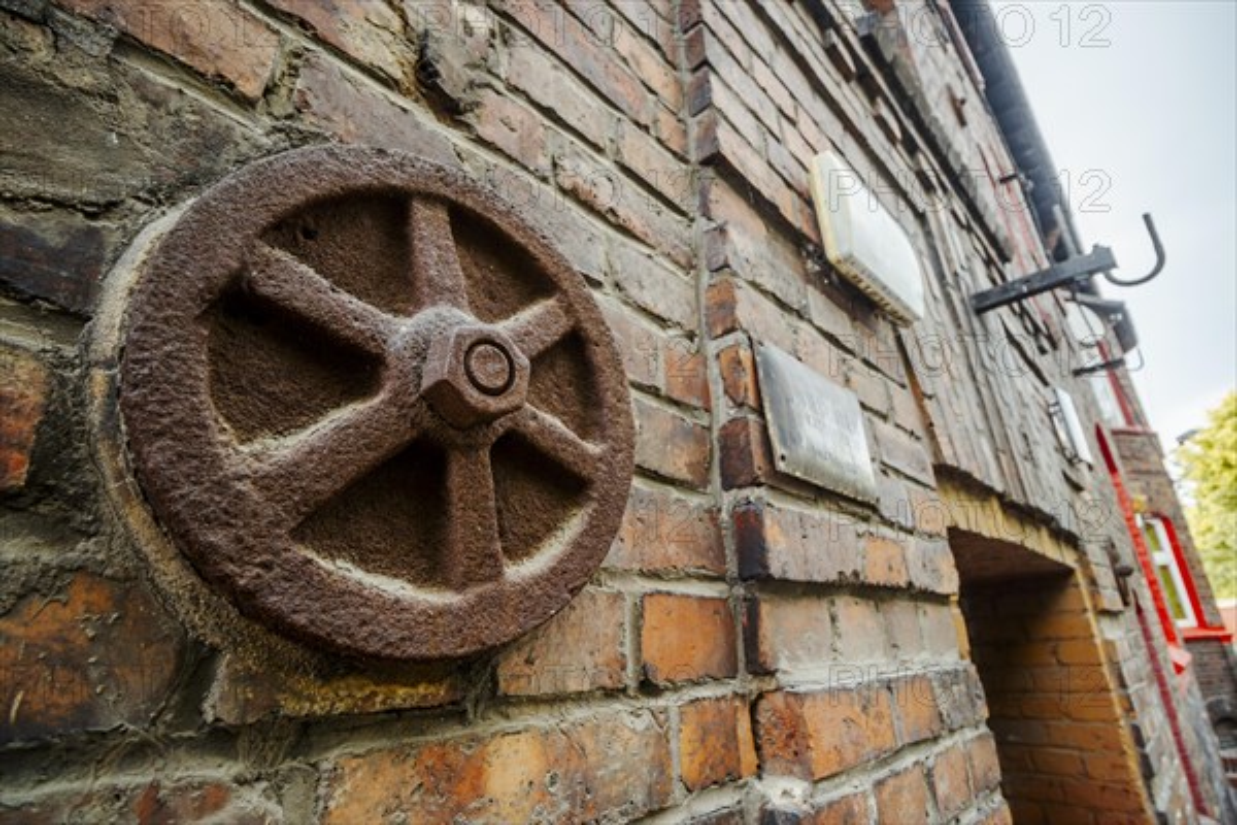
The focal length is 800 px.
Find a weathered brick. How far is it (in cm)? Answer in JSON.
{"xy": [322, 691], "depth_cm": 45.8}
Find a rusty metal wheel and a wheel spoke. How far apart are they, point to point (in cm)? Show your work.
Rusty metal wheel: pixel (376, 407), depth ≈ 47.7 cm
Wheel spoke: pixel (328, 456), depth ≈ 45.6 cm
Difference in the image plane ≈ 3.5 cm
Depth difference = 47.7 − 45.6 = 2.1 cm
Straight-line distance = √(difference in the image plane² + depth difference²) = √(3.5² + 2.1²) = 4.1 cm
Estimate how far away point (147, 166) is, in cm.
46.8
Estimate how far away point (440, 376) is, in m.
0.478
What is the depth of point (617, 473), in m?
0.608
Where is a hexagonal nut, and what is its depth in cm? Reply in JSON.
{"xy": [475, 376], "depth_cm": 48.6}
